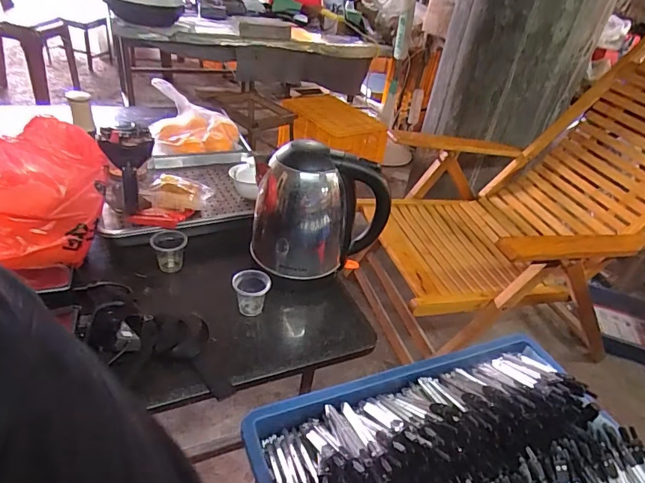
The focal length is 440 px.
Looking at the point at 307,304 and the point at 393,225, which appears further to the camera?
the point at 393,225

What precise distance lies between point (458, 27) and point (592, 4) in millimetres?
360

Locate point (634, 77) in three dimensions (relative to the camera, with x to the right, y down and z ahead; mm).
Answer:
(806, -423, 1111)

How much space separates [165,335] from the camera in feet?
1.827

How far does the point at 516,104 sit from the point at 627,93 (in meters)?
0.286

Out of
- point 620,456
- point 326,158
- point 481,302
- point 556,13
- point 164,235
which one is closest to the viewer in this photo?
point 620,456

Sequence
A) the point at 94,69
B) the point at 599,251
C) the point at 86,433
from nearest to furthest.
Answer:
the point at 86,433, the point at 599,251, the point at 94,69

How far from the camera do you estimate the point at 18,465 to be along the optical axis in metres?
0.131

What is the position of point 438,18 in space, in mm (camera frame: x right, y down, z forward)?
(480, -923, 1813)

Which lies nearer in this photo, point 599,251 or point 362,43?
point 599,251

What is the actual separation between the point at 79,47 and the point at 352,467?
269.0 centimetres

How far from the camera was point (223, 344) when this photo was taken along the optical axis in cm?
59.1

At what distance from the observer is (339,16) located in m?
2.086

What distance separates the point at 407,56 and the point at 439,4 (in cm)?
31.9

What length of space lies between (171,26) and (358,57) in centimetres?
84.6

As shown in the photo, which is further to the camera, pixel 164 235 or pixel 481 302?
pixel 481 302

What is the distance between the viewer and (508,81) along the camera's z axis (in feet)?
4.206

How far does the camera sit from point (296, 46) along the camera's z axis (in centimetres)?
188.0

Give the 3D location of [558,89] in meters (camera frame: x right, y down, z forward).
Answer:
(0.707, -0.455, 1.298)

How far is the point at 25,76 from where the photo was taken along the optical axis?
2146mm

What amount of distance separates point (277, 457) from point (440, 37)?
192.3cm

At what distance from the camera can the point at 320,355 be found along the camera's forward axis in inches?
23.20

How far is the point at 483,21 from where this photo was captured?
49.48 inches
